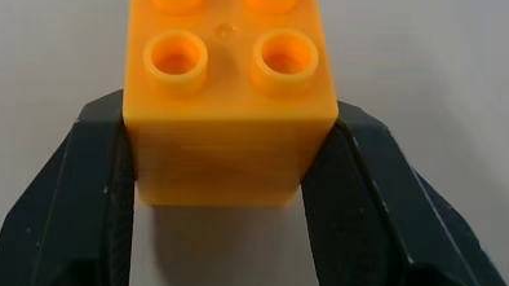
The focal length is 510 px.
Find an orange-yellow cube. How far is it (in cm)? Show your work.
Position in the image: (228, 75)
Opposite edges: (125, 80), (332, 80)
Size in the image = 332 − 125 = 207 px
True size ≈ 3.1 cm
Distance from the camera = focal length × true size ÷ size in the image = 510 × 3.1 ÷ 207 = 7.6 cm
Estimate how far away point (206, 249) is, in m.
0.090
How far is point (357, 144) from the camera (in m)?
0.072
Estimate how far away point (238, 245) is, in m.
0.090
